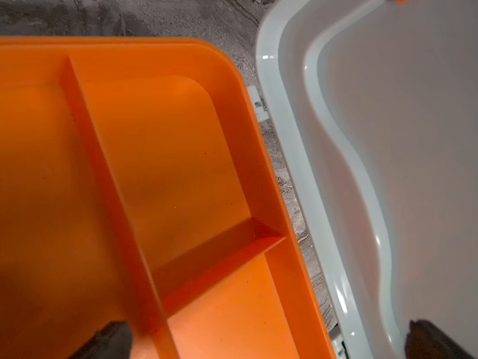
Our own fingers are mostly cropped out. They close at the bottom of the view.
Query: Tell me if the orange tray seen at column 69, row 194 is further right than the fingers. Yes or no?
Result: No.
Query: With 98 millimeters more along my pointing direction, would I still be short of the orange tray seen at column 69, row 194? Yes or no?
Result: No.
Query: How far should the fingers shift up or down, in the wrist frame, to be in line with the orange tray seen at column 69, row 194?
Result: Up: 25 millimeters.
